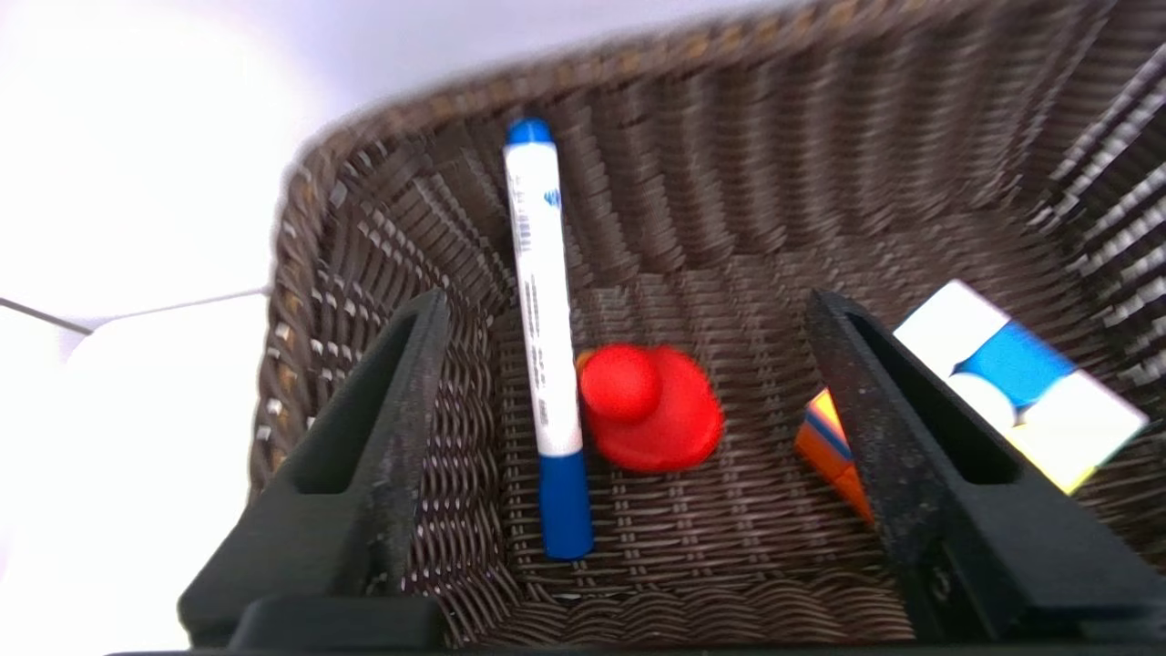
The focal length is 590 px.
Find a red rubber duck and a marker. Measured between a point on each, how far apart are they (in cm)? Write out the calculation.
Red rubber duck: at (653, 413), depth ≈ 20.3 cm
Marker: at (532, 156), depth ≈ 18.3 cm
Difference in the image plane ≈ 9.2 cm
Depth difference = 20.3 - 18.3 = 2.0 cm
Total distance = √(difference in the image plane² + depth difference²) = √(9.2² + 2.0²) = 9.4 cm
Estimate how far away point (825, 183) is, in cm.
22.2
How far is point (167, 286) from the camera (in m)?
0.302
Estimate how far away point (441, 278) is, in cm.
23.6
